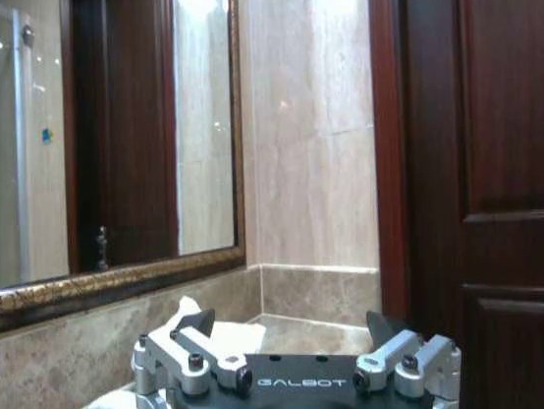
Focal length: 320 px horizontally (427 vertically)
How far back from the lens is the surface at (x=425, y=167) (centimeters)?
About 86.4 cm from the camera.
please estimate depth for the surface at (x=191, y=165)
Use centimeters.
It's 116.9 cm away.
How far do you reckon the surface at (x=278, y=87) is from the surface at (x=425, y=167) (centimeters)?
Somewhere around 46.5 cm.
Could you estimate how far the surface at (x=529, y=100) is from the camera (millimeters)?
Maybe 753 mm.
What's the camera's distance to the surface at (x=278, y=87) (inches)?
Maybe 39.5 in.
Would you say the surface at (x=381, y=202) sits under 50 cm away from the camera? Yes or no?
No
